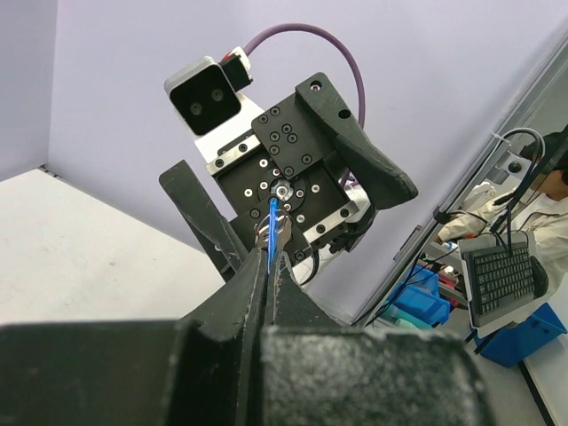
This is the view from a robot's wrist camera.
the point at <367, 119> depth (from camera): 78.1 centimeters
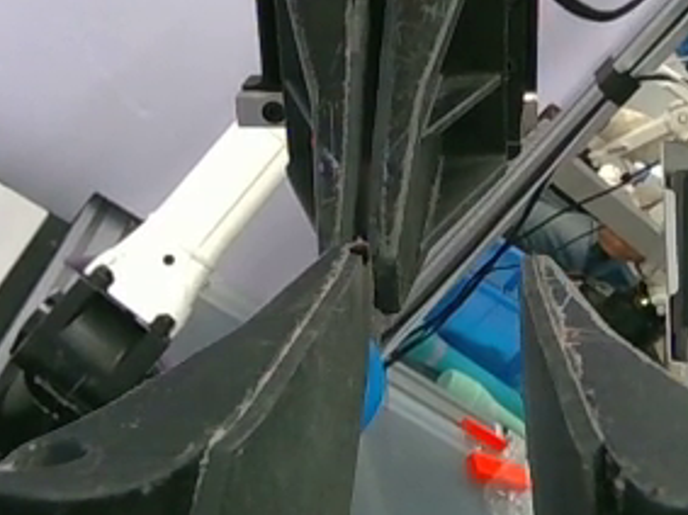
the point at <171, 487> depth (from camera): 6.4 centimeters
